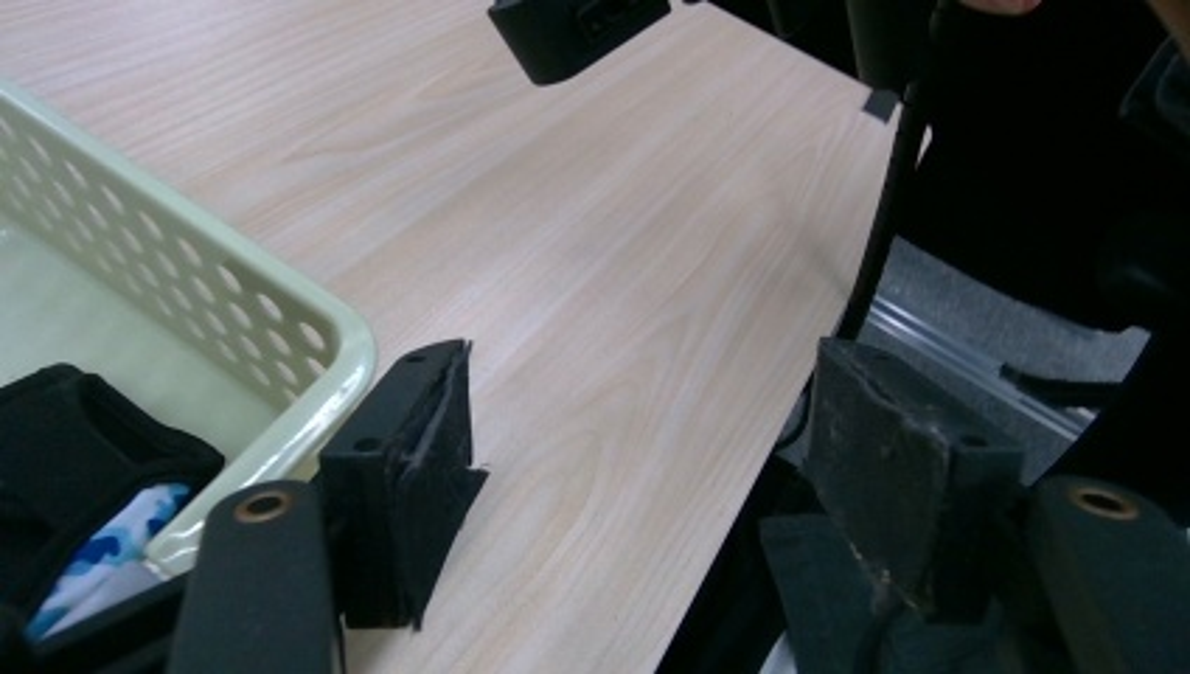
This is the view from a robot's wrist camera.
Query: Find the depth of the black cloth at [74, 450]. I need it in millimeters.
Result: 163
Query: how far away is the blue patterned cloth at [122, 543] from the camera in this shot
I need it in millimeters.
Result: 150
